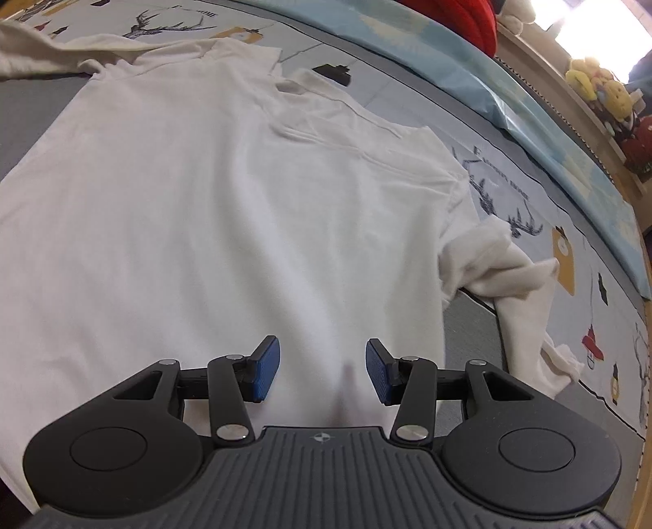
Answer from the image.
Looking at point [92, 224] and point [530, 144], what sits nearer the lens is point [92, 224].
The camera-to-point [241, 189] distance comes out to 24.4 cm.
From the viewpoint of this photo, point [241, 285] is 21.3 cm away.
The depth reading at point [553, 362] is 24.0 cm.
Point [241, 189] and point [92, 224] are 13.0 cm apart.
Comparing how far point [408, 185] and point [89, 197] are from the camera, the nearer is point [89, 197].
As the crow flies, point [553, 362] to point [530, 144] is 46.3 cm.
